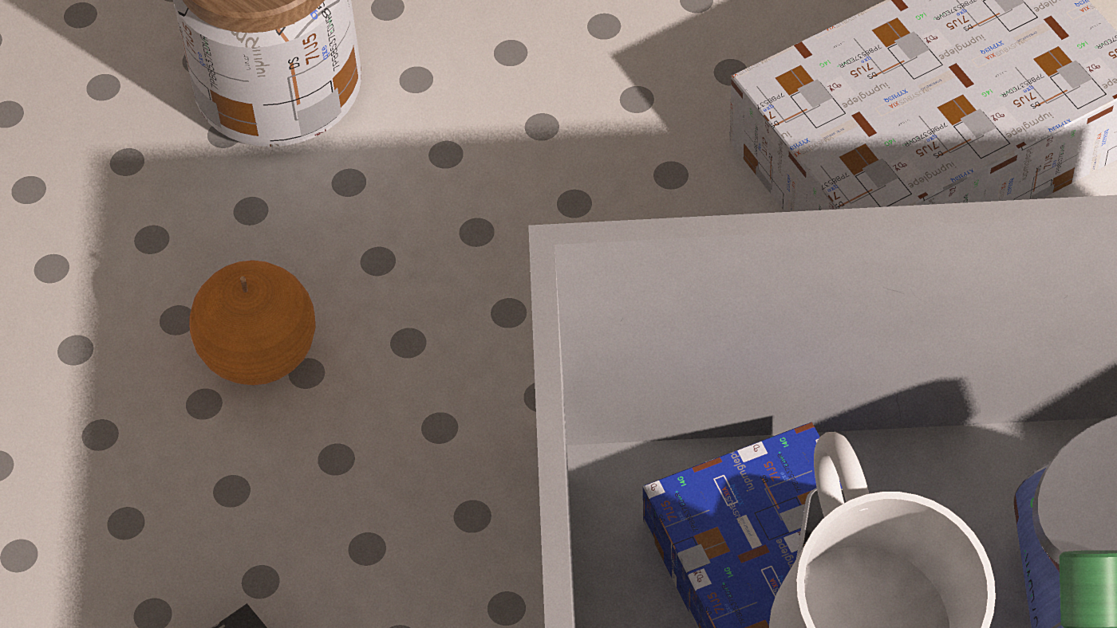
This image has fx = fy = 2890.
Which of the mug at <882, 559> and pixel <1087, 96> is the camera farther from?
My answer is pixel <1087, 96>.

What is the distance between the camera and pixel <1074, 313>?
Maybe 1.30m.

What depth does the camera see pixel <655, 349> at?
Estimated at 1.31m.

Depth to pixel <160, 559>, please.
Close to 1.35m.

